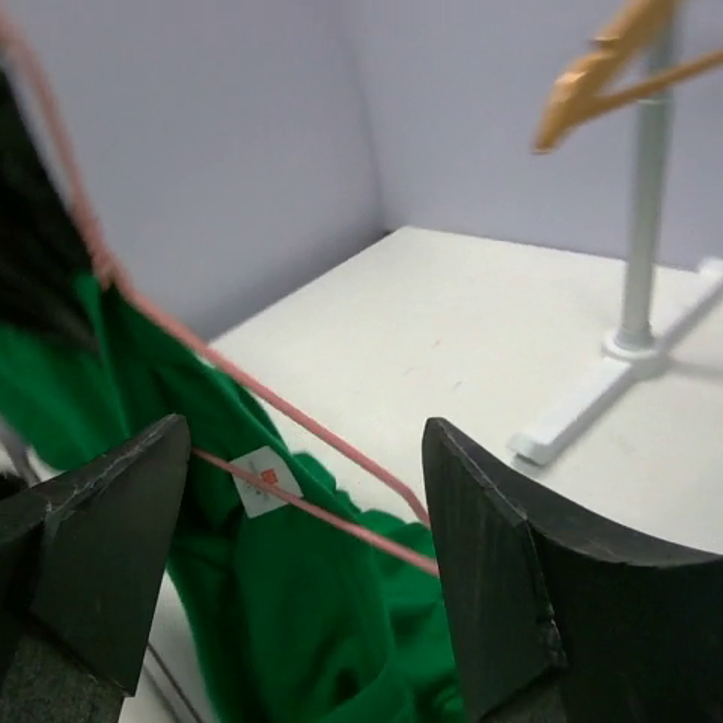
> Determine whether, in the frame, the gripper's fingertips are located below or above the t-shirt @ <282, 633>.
above
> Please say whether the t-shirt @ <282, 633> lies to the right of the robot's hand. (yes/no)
no
